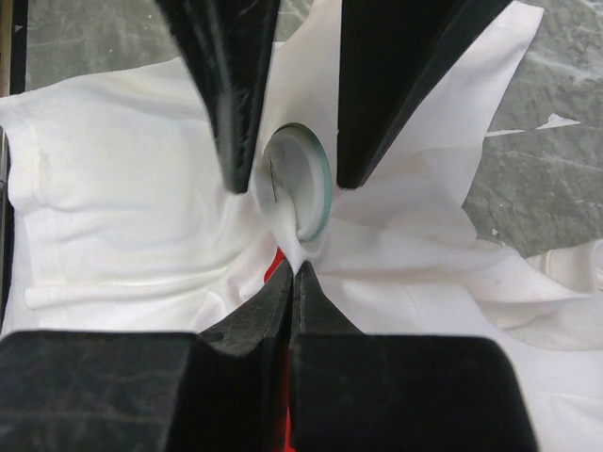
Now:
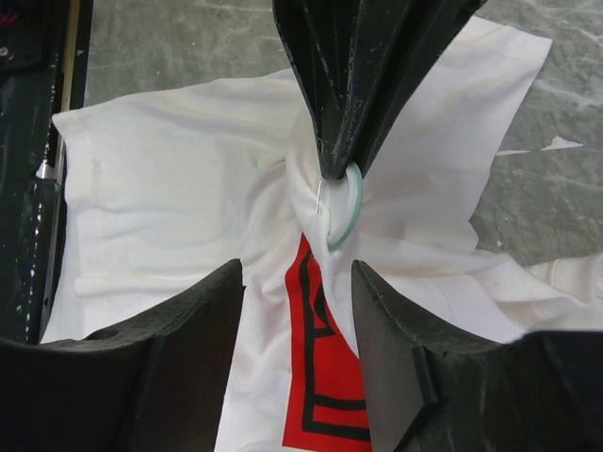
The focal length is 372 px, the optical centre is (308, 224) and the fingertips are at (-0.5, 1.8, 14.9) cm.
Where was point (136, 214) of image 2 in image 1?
[93, 212]
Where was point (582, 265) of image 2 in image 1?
[578, 251]
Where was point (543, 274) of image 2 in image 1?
[537, 263]
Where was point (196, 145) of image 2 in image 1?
[158, 132]
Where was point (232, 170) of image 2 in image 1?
[200, 161]
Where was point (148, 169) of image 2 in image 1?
[104, 161]
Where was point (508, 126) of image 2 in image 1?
[498, 104]
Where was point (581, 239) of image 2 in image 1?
[581, 224]
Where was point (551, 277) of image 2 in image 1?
[546, 266]
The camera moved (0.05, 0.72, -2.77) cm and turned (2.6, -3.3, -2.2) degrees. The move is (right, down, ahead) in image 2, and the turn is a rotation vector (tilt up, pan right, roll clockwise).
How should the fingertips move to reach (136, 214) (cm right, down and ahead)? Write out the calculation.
Match in image 1: (93, 212)
Lens distortion: small
With the camera's turn undone = (93, 212) rotated by (-2.6, 3.3, 2.2) degrees = (121, 221)
Shift in x = 121 - 136 = -15 px
Pixels from centre = 121 - 308 = -187 px
Depth = (focal length · move right - pixels from centre · move ahead) / shift = (372 · 0.05 - (-187) · (-2.77)) / (-15) = (18.6 - 517.99) / (-15) = -499.39 / (-15) = 33.3 cm
Right of the camera ≈ -15.6 cm
Down from the camera ≈ -0.9 cm
Offset = (right, down, depth) - fingertips = (-15.6, -0.9, 33.3) - (-0.5, 1.8, 14.9) = (-15.1, -2.7, 18.4) cm
Would closing now pinch that exact spot? no
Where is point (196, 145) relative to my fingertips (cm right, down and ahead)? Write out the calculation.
Match in image 1: (158, 132)
Lens distortion: small
With the camera's turn undone = (158, 132) rotated by (-2.6, 3.3, 2.2) degrees = (187, 146)
Shift in x = 187 - 196 = -9 px, too small to triangulate
Depth by eye ≈ 32.7 cm
Right of the camera = (x - centre x) · depth / focal length = (196 - 308) · 32.7 / 372 = -9.8 cm
Down from the camera = (y - centre y) · depth / focal length = (145 - 224) · 32.7 / 372 = -6.9 cm
Offset = (right, down, depth) - fingertips = (-9.8, -6.9, 32.7) - (-0.5, 1.8, 14.9) = (-9.3, -8.7, 17.8) cm
Would closing now pinch that exact spot? no
